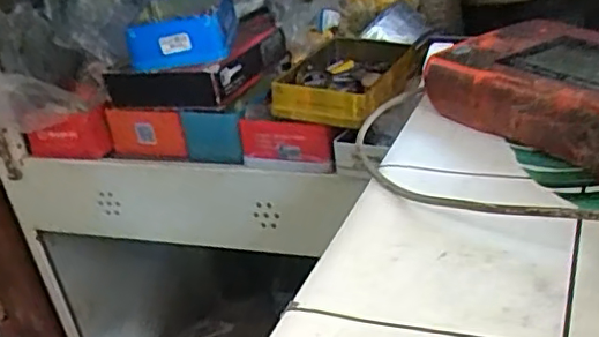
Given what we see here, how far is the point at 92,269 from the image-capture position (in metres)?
1.06

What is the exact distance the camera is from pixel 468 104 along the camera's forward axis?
384mm

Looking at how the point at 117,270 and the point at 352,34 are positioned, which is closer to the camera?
the point at 352,34

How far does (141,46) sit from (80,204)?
21.0cm

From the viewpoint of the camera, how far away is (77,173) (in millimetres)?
801

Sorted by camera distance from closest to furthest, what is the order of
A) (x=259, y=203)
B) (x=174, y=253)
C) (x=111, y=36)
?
1. (x=259, y=203)
2. (x=111, y=36)
3. (x=174, y=253)

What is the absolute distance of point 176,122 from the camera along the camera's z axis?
2.447ft

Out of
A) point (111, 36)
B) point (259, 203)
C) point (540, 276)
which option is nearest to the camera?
point (540, 276)

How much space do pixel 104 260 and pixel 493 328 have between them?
35.14 inches

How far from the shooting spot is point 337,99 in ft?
2.08

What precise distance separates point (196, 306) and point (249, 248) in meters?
0.33

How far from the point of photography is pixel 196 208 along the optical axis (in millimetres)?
761

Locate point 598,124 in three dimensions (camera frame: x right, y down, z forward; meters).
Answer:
(0.138, -0.021, 0.309)

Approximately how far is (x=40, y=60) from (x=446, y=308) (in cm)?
70.9

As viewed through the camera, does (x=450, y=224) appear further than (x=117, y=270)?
No

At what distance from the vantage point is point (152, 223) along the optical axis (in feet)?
2.60

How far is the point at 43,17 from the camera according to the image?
2.896 ft

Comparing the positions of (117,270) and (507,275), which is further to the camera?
(117,270)

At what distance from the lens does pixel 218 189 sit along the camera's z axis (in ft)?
2.43

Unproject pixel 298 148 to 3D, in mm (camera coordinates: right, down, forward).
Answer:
(-1, -20, 686)

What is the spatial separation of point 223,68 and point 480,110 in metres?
0.40

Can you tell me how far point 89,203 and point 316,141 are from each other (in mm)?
300

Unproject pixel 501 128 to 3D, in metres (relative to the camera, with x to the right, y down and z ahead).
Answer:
(0.110, -0.022, 0.369)
